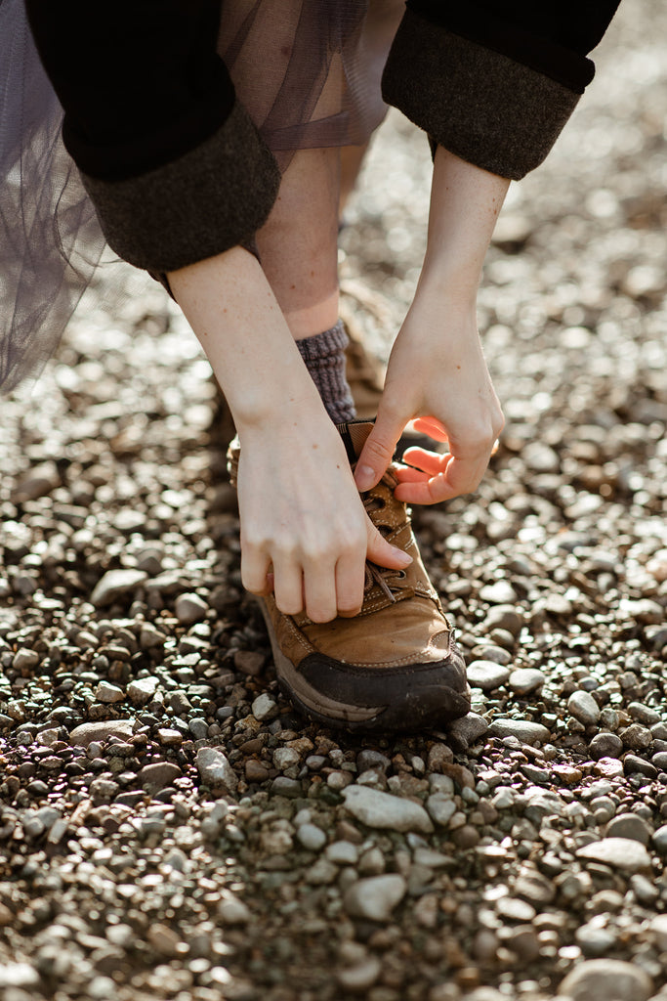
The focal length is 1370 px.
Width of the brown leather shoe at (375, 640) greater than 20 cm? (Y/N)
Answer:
N
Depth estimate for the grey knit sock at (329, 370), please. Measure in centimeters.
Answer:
Roughly 82.5 cm.
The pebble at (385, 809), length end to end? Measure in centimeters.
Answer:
around 4.8 cm
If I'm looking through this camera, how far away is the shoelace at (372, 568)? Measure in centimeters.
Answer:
It's roughly 76.3 cm from the lens.
